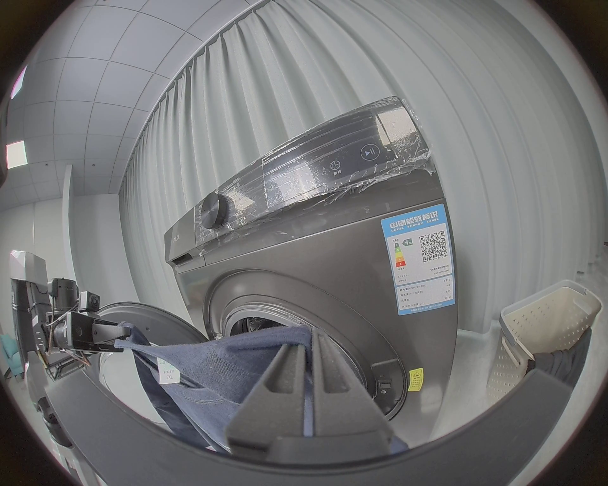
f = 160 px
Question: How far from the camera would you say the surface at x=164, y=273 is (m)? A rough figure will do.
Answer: 1.47 metres

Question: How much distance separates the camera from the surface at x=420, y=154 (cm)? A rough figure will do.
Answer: 12 centimetres

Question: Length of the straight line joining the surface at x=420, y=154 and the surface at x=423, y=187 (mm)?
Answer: 32 millimetres

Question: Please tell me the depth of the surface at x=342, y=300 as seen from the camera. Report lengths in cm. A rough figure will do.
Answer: 19 centimetres

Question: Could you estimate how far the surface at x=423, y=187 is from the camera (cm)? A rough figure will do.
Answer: 13 centimetres

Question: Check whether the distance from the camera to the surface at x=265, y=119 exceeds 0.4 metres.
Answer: Yes

